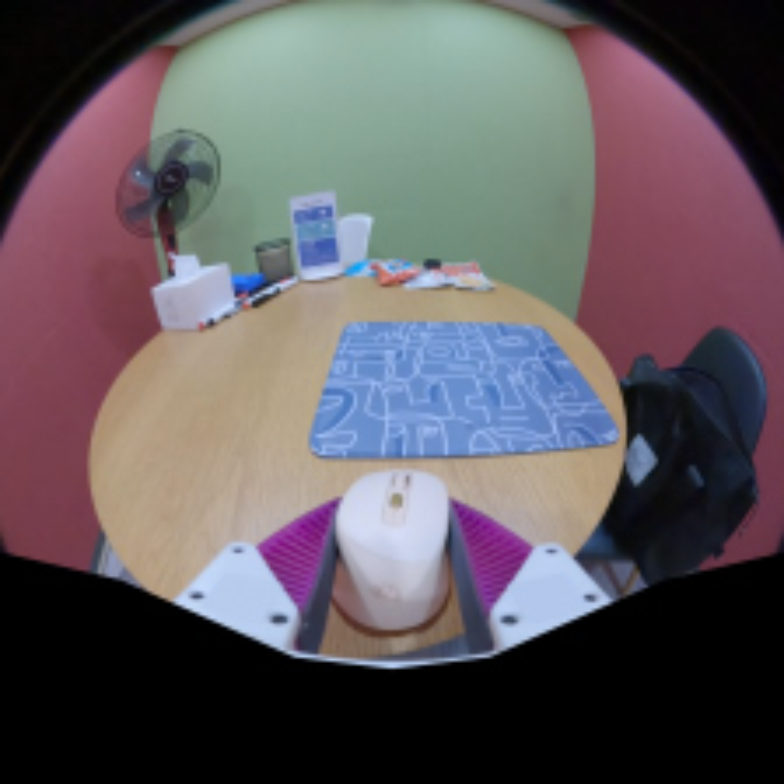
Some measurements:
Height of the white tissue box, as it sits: 93mm
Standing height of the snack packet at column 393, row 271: 29mm
